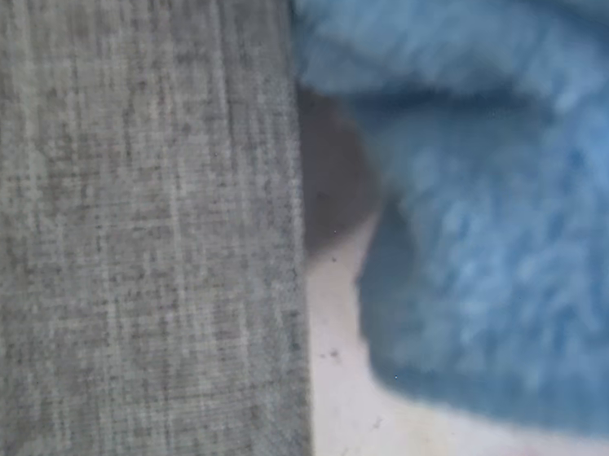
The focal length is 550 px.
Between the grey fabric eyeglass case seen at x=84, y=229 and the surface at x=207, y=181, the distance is 1.6 cm.
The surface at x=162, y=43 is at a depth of 6.3 cm.
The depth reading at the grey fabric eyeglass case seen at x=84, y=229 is 6.0 cm.
